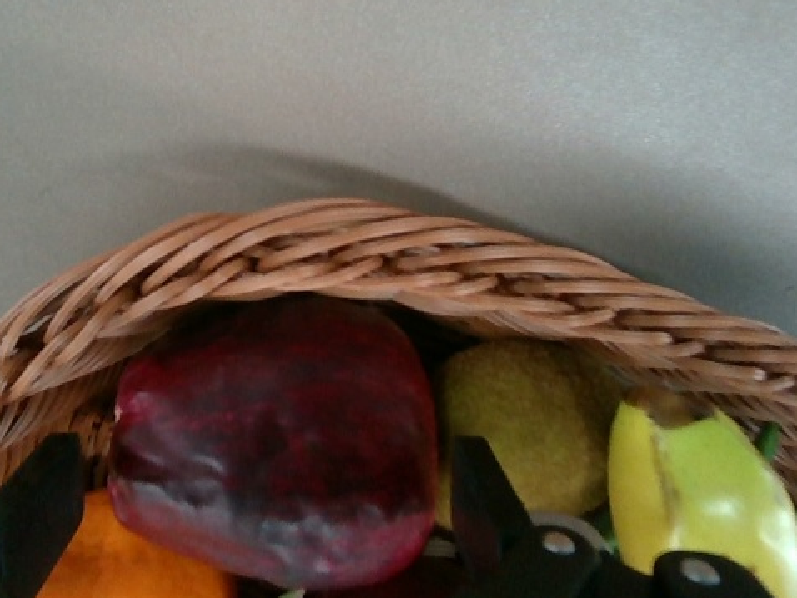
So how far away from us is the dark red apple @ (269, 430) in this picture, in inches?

About 5.3 in.

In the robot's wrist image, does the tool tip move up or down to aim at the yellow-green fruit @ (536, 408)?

Up, in its own frame.

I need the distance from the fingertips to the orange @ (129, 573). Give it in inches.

1.6 in, roughly.

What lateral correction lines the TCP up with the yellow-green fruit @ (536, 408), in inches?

For the yellow-green fruit @ (536, 408): 2.6 in to the right.

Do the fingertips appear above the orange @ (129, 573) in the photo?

Yes.

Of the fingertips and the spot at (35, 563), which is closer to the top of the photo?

The fingertips are closer to the top edge than the spot at (35, 563).

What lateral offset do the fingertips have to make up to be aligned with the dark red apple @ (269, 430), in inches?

My estimate is 0.1 in to the right.

